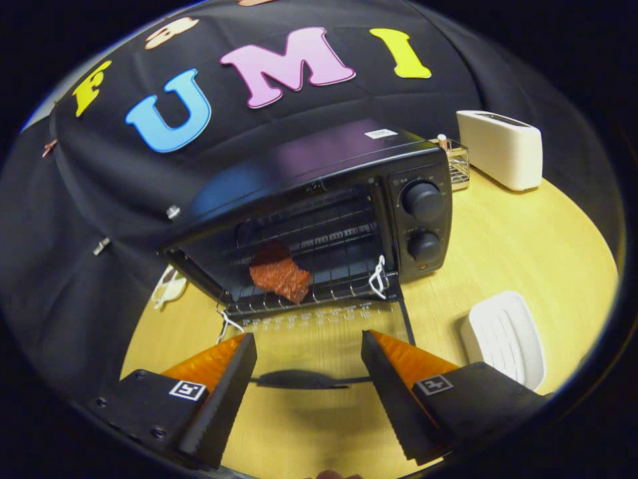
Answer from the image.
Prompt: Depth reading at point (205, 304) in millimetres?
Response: It's about 395 mm away.

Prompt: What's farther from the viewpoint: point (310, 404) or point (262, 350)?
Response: My answer is point (262, 350).

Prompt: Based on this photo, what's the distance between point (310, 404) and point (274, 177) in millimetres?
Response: Approximately 292 mm.

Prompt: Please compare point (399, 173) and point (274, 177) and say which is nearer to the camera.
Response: It looks like point (399, 173) is nearer.

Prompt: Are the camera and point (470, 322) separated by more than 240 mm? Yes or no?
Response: no

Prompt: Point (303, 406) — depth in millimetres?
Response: Roughly 178 mm from the viewpoint.

